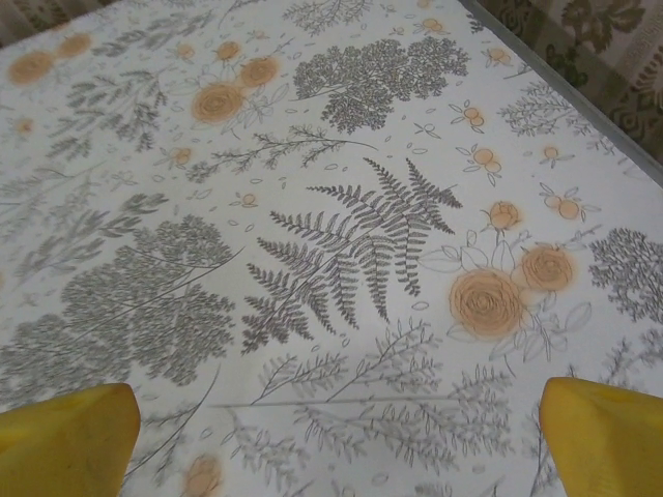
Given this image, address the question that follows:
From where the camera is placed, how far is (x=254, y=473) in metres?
0.200

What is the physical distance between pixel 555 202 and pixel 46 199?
342 mm

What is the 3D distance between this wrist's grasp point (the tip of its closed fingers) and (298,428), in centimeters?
12.8

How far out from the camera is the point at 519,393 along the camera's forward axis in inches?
8.01

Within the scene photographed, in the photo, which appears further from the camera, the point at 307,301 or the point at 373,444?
the point at 307,301

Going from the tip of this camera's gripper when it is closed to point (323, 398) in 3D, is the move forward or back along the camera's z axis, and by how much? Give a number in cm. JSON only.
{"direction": "forward", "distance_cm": 11.8}

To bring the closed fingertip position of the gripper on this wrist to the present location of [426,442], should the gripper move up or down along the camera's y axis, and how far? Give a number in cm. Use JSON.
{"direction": "down", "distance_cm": 6.0}

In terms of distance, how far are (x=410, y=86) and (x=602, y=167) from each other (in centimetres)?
13.9

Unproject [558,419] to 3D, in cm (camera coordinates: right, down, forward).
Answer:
(4.9, 3.7, 8.7)

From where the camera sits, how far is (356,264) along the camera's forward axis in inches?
9.50

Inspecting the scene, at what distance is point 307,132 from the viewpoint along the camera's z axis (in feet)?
0.940

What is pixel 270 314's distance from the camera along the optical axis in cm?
23.3

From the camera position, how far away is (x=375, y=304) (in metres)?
0.230

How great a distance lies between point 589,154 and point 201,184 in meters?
0.257

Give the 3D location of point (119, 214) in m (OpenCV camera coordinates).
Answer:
(-0.145, -0.023, 0.272)

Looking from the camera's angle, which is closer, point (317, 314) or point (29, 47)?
point (317, 314)

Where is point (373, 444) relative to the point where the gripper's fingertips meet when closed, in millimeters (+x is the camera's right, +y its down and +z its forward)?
(18, 62, 107)

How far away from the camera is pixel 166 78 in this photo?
32.2cm

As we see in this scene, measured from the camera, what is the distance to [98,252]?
261mm

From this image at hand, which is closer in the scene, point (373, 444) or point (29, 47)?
point (373, 444)

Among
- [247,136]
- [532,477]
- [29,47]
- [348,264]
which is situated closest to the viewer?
[532,477]

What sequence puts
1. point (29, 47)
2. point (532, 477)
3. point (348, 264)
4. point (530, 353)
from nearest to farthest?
point (532, 477) → point (530, 353) → point (348, 264) → point (29, 47)

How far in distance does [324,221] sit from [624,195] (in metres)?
0.184

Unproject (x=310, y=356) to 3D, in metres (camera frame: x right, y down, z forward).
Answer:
(-0.013, 0.059, 0.221)

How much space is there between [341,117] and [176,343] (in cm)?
18.5

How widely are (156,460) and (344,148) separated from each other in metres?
0.215

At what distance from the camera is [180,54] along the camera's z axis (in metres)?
0.332
